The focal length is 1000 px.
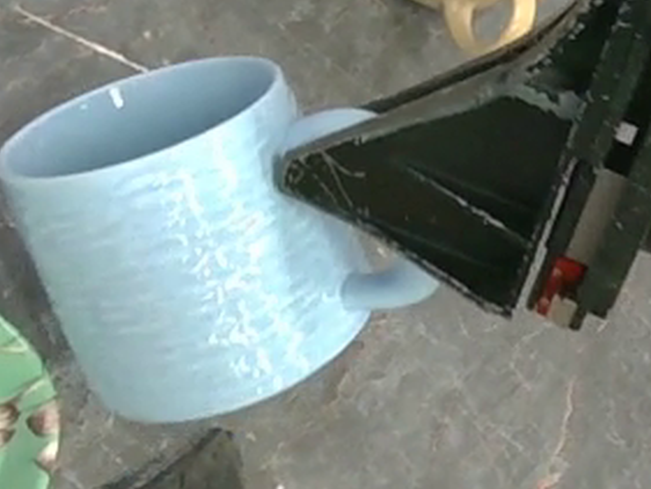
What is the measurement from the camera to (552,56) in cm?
24.0

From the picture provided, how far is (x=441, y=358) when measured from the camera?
500 millimetres

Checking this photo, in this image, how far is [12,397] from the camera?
36.7 centimetres

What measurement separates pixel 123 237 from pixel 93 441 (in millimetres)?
119

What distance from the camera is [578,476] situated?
52.8cm

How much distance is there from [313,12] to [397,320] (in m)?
0.164

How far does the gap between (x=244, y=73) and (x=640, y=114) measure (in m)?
0.150

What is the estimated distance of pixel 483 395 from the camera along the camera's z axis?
0.507m

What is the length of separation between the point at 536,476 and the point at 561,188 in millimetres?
300

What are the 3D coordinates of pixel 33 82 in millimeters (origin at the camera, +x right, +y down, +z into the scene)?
(-109, -61, 424)

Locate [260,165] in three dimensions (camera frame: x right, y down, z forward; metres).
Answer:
(-0.017, -0.022, 0.299)

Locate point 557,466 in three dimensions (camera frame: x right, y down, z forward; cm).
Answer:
(12.4, 12.0, 52.2)

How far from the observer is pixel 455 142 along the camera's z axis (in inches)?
10.48

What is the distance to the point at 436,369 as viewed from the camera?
49.4 cm

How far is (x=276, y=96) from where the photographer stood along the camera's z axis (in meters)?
0.308

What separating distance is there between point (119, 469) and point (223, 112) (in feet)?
0.459

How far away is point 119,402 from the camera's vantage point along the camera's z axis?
0.328 m

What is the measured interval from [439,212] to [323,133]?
42 millimetres
